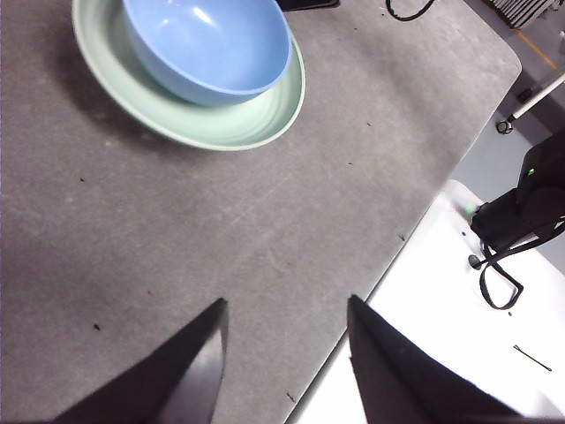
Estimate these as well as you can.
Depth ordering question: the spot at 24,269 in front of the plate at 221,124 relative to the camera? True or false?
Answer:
true
